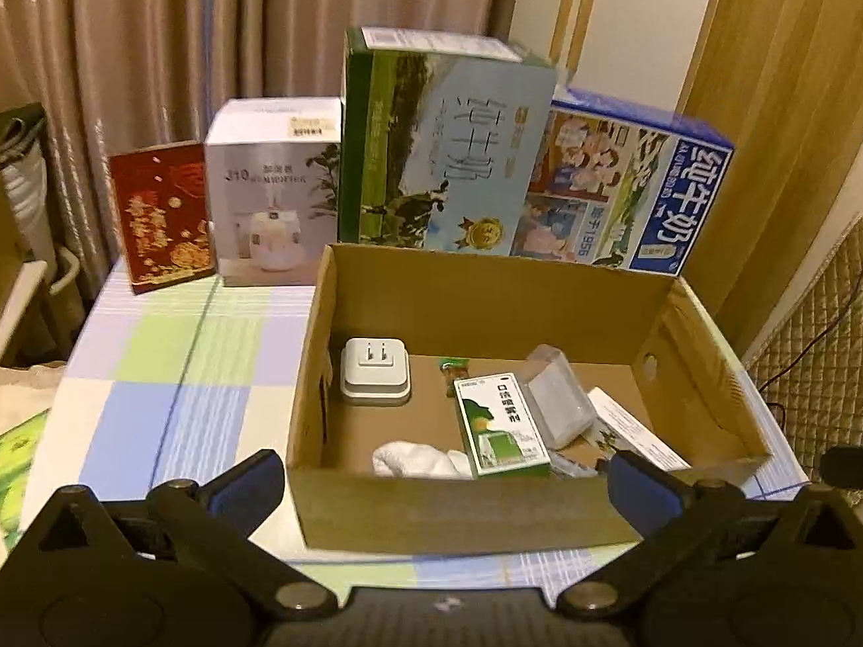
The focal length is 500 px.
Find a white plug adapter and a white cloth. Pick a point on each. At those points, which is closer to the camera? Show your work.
White plug adapter: pixel (374, 372), depth: about 43.7 cm
White cloth: pixel (421, 461), depth: about 36.5 cm
Comparison: 36.5 < 43.7
Closer: white cloth
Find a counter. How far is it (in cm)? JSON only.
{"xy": [196, 378], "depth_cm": 43.1}
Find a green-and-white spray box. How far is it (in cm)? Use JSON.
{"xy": [503, 425], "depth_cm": 39.1}
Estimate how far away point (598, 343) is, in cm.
50.0
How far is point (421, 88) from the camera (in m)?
0.412
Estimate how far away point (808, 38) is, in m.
0.514
